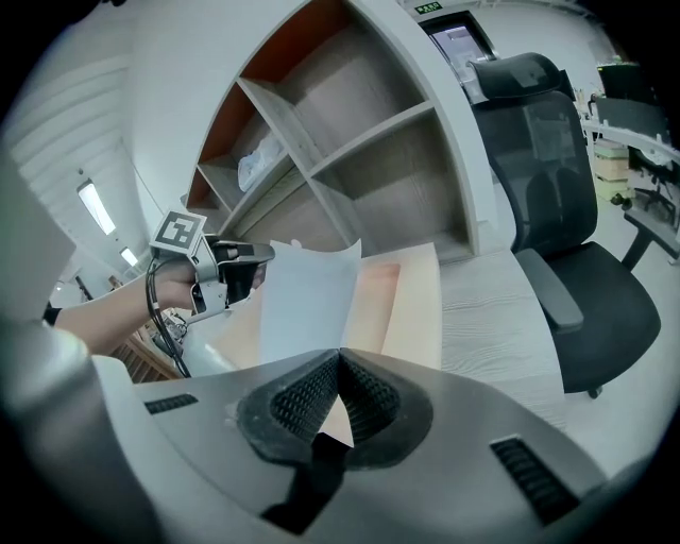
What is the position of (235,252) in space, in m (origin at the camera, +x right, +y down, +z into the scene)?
(-0.160, -0.029, 0.221)

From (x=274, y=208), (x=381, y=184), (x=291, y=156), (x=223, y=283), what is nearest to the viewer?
(x=223, y=283)

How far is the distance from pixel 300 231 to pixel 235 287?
375 mm

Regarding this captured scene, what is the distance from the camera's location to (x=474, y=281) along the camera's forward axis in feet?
0.748

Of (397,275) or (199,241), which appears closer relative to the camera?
(199,241)

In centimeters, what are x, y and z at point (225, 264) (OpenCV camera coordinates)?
(-17.0, -1.1, 21.2)

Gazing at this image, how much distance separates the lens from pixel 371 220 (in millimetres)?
444

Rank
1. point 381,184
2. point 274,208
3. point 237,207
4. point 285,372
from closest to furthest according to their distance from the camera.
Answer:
point 285,372 < point 381,184 < point 237,207 < point 274,208

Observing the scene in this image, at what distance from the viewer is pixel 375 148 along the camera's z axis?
311mm

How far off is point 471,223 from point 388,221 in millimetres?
224

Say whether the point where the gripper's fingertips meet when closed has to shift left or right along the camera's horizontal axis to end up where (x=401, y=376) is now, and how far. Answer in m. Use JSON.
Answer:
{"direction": "right", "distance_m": 0.037}

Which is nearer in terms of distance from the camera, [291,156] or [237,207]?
[291,156]

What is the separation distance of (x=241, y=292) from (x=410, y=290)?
0.912ft

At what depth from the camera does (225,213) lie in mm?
644

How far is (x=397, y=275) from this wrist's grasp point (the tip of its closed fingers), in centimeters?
20.9

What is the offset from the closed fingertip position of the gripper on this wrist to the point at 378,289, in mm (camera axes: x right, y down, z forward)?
(79, -19, 181)

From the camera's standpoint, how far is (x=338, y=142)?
0.326 meters

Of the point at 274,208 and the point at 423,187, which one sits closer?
the point at 423,187

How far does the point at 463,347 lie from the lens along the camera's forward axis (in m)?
0.167

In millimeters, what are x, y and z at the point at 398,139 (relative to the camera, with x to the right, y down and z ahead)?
(130, -287, 280)

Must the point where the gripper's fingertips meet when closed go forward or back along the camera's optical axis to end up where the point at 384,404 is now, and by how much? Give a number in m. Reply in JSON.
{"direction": "back", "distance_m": 0.046}

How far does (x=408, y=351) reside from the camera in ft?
0.531

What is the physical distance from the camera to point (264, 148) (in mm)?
299

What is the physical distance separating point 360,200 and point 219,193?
0.437 m

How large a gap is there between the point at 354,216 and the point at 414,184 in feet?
0.557

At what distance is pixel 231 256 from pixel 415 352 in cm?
27.9

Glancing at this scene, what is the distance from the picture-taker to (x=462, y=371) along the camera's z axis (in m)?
0.147
